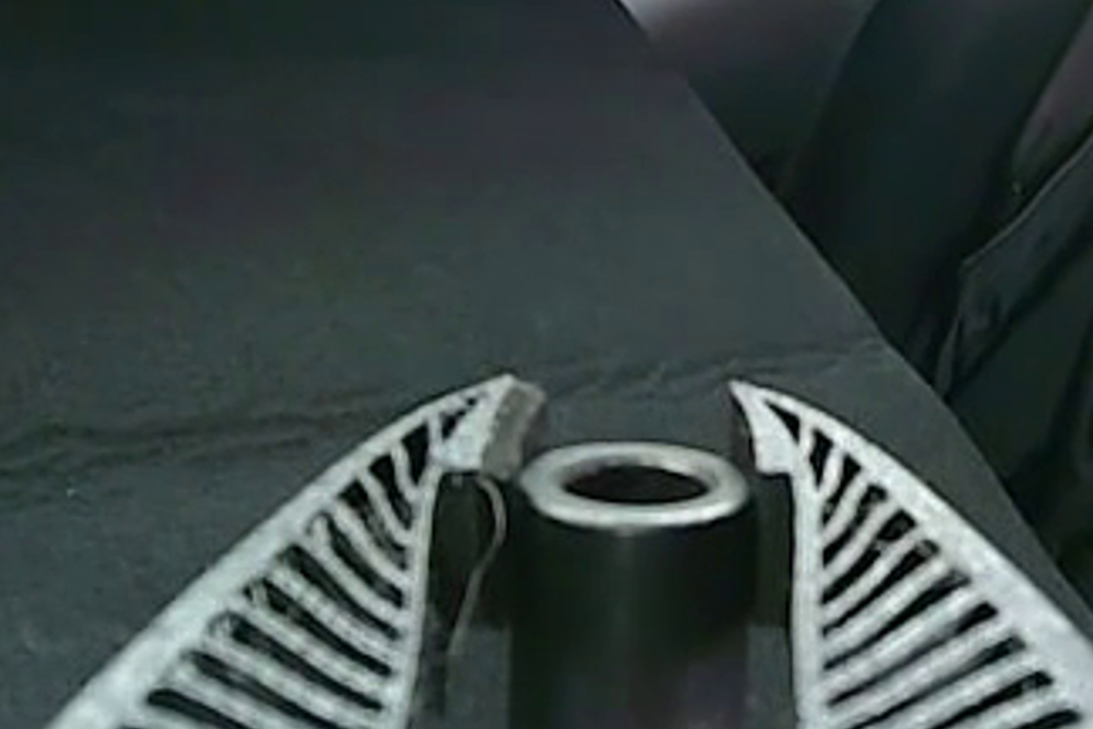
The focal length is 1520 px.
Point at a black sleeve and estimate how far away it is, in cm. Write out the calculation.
Location: (629, 669)
Endpoints: (508, 699), (744, 713)
Size in the image = √((744 - 508)² + (713 - 699)²) = 236 px
Physical size ≈ 1.9 cm
Distance = focal length · physical size / size in the image = 1520 · 1.9 / 236 = 12.2 cm
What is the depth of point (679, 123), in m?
0.668
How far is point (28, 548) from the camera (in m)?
0.338
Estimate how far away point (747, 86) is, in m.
1.019
